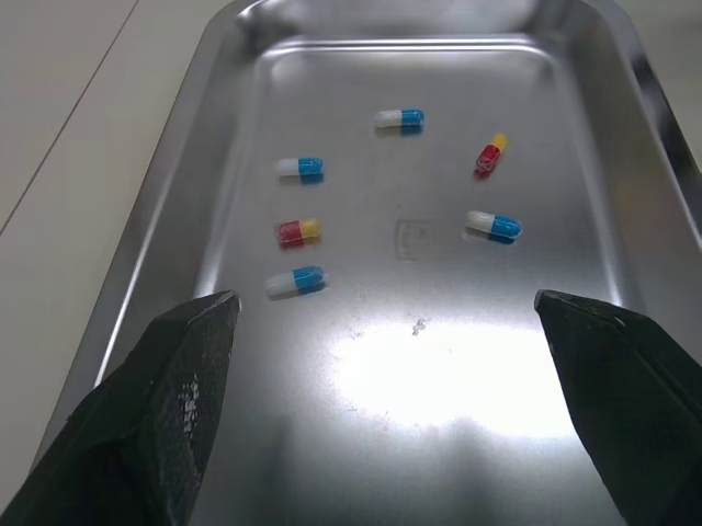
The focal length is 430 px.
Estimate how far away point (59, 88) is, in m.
0.249
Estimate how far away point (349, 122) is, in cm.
21.6
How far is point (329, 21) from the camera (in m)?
0.244
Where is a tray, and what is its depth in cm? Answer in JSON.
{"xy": [396, 397], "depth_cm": 14.5}
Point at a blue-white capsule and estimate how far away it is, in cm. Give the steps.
Pixel: (498, 225)
Edge pixels: (466, 218), (521, 230)
Apparent size = sqrt((521 - 466)**2 + (230 - 218)**2) = 56 px
True size ~ 2.2 cm
Depth = focal length * true size / apparent size = 430 * 2.2 / 56 = 16.9 cm
